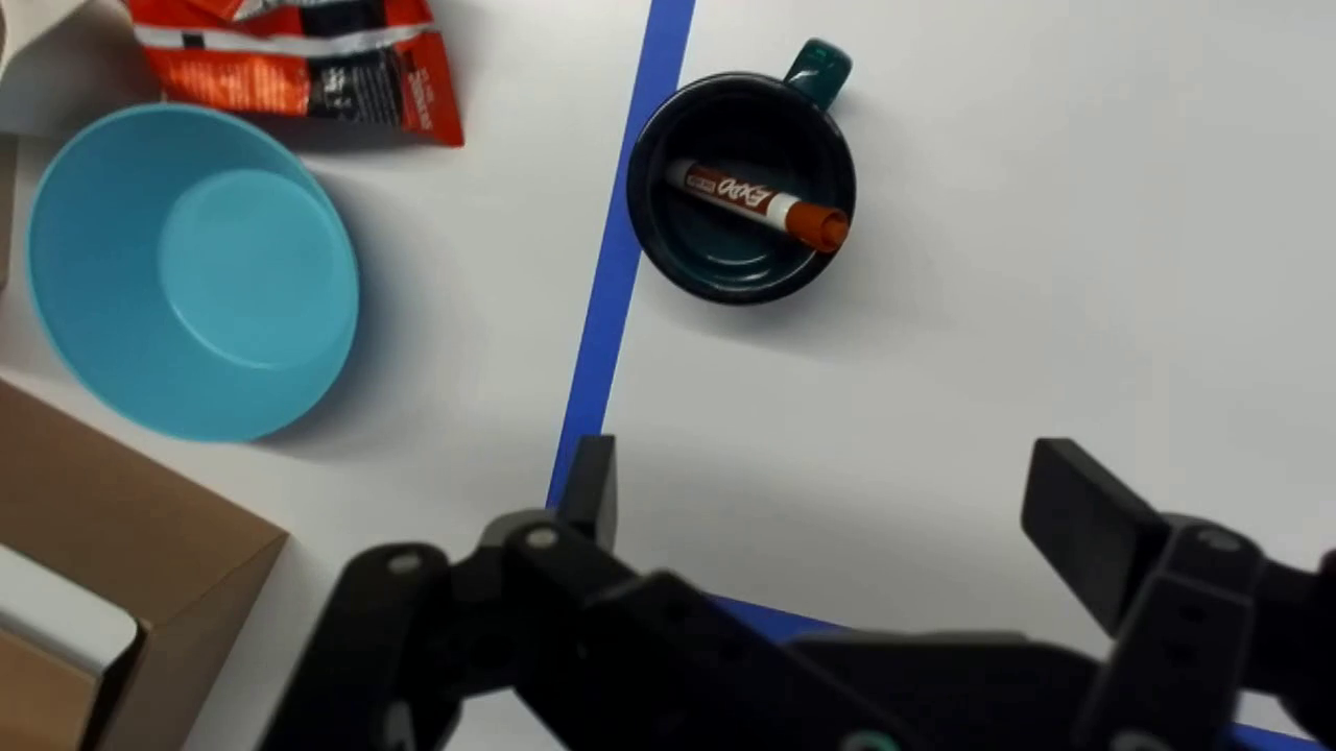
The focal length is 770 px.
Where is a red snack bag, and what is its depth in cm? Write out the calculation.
Pixel: (366, 90)
Endpoints: (153, 73), (451, 73)
Size in pixels = 451 - 153 = 298 px
Actual size: about 15.1 cm
Depth = focal length * actual size / size in pixels = 770 * 15.1 / 298 = 39.0 cm
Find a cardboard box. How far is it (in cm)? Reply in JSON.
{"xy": [125, 490], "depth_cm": 45.0}
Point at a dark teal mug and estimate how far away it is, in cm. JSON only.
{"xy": [683, 255], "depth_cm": 37.2}
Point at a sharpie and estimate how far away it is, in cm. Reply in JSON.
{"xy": [747, 195], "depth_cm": 36.0}
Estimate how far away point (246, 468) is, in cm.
48.6
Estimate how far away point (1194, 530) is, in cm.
11.8
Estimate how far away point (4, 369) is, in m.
0.483
